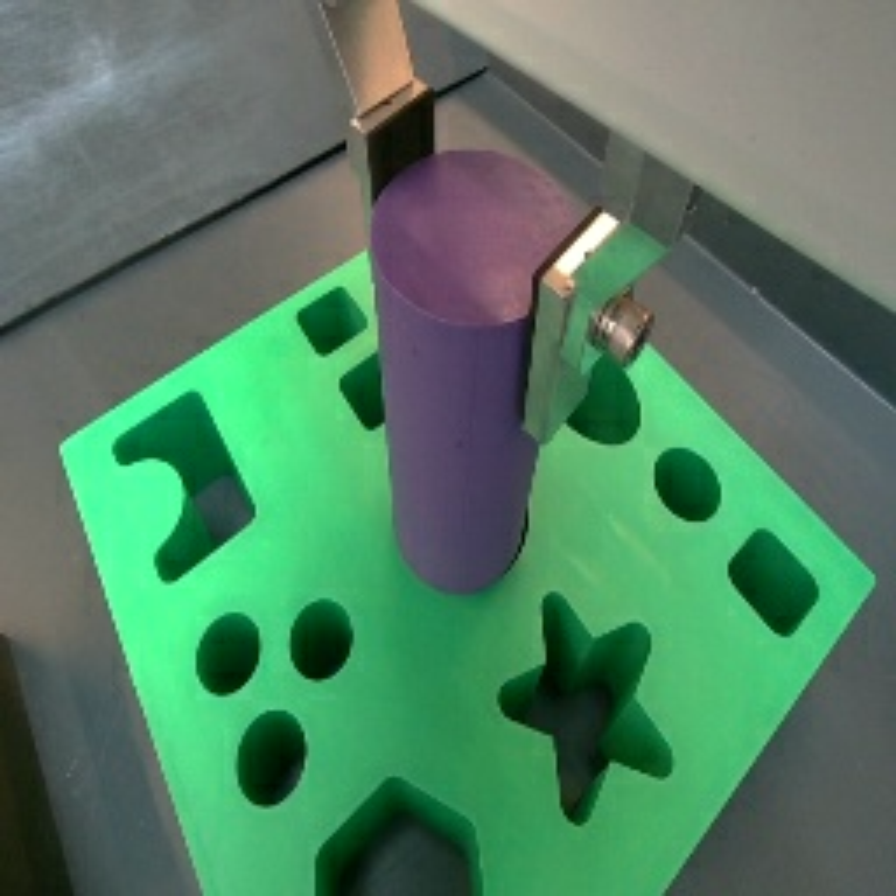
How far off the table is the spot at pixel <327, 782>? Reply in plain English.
The spot at pixel <327, 782> is 4.9 cm above the table.
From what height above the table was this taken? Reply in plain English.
The lens's height over the table is 23.2 cm.
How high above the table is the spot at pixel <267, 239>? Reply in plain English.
Relative to the table, the height of the spot at pixel <267, 239> is 0.0 cm.
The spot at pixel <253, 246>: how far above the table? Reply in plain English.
Measured up from the table, the spot at pixel <253, 246> is at 0.0 cm.
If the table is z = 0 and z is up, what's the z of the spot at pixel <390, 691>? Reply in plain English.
Measured up from the table, the spot at pixel <390, 691> is at 4.9 cm.
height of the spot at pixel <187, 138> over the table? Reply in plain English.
The spot at pixel <187, 138> is 3.0 cm above the table.
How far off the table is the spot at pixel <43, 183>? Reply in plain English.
The spot at pixel <43, 183> is 3.6 cm above the table.
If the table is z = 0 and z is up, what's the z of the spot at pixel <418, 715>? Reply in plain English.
Measured up from the table, the spot at pixel <418, 715> is at 4.9 cm.
